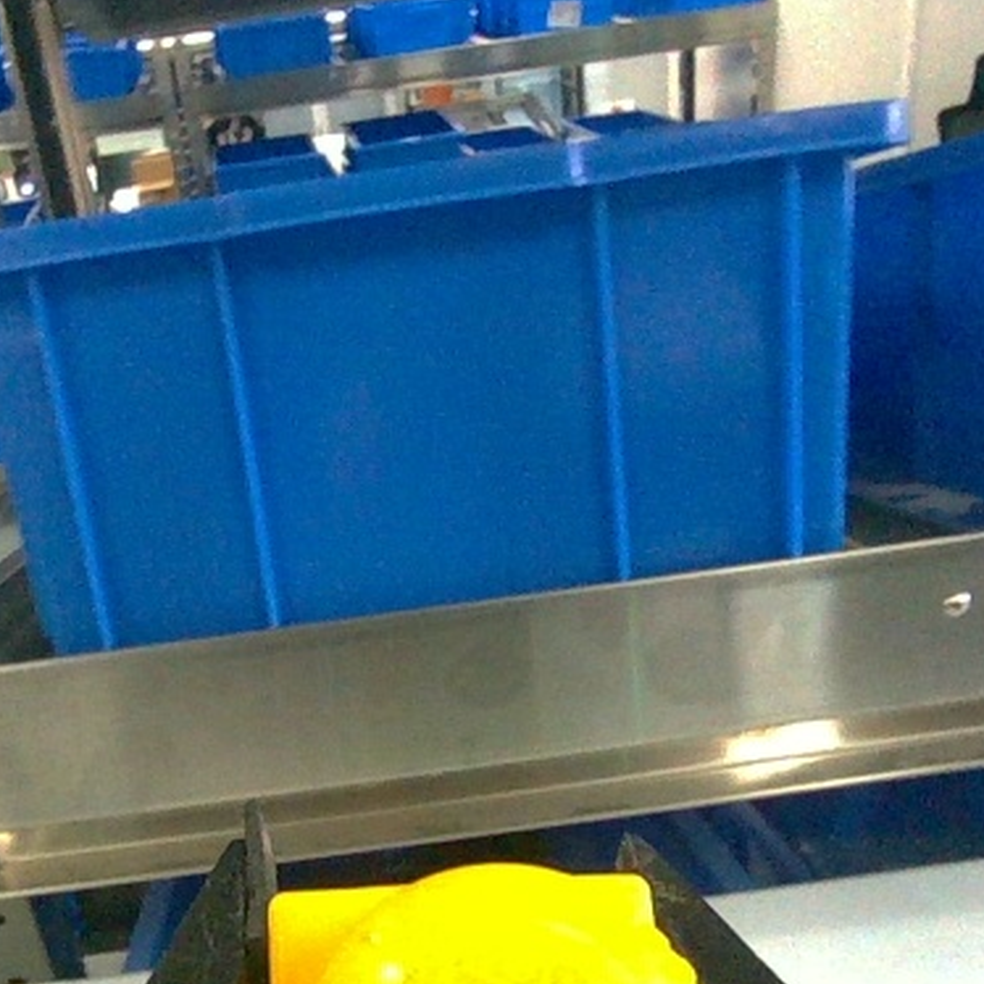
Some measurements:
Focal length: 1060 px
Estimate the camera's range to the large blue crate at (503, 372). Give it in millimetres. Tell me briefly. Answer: Depth: 378 millimetres.
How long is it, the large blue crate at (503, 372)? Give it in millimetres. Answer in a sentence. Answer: I'd put the large blue crate at (503, 372) at 310 millimetres.
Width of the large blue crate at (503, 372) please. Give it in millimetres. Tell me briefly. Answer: Close to 153 millimetres.
